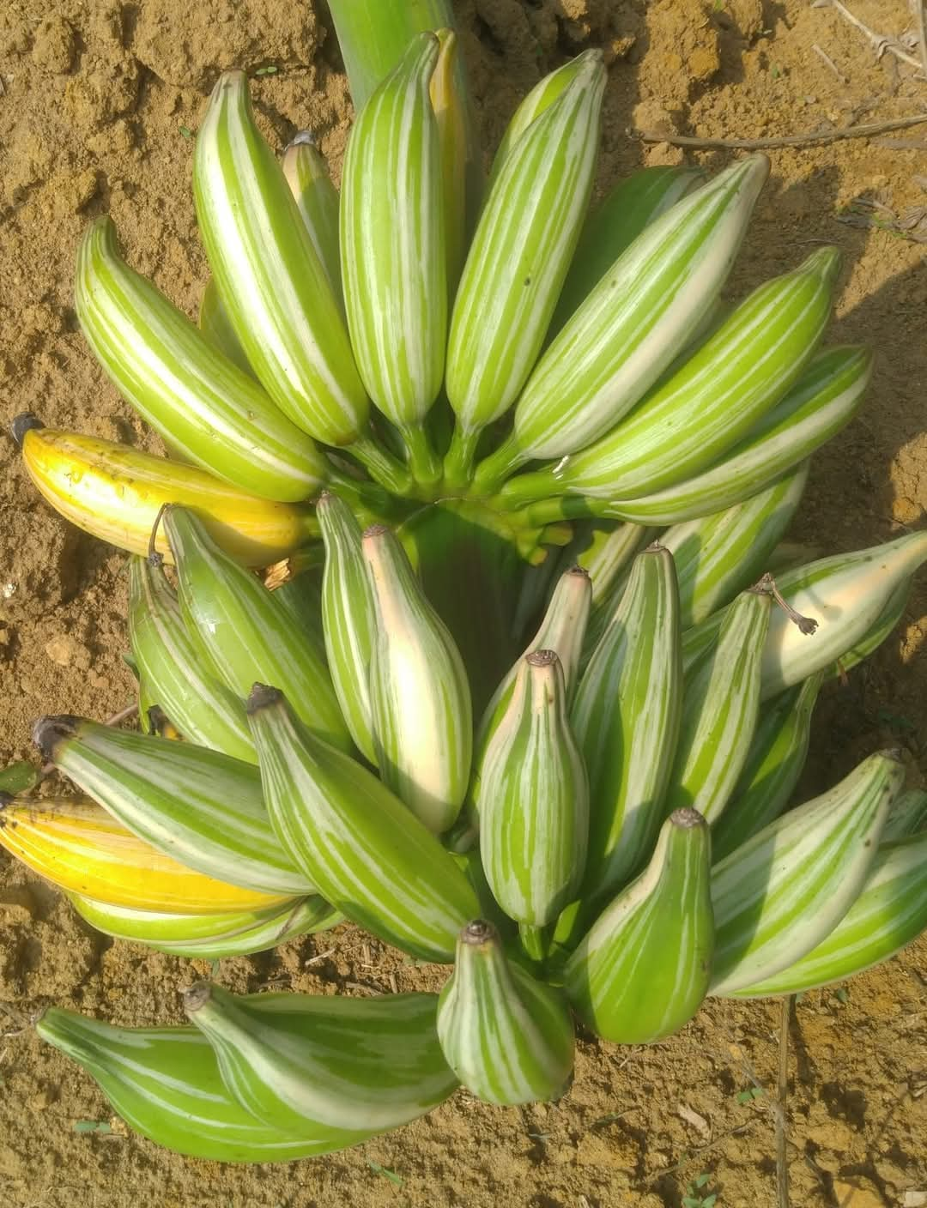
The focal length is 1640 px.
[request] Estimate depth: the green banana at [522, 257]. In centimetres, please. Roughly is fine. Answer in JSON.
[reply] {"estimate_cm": 61}
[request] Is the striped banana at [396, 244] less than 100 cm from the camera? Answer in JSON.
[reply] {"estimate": true}
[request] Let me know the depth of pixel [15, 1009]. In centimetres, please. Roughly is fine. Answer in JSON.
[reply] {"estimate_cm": 74}
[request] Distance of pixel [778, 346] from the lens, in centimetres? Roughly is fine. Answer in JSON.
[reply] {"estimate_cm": 61}
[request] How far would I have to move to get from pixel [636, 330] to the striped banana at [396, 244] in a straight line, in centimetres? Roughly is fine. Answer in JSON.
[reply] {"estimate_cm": 9}
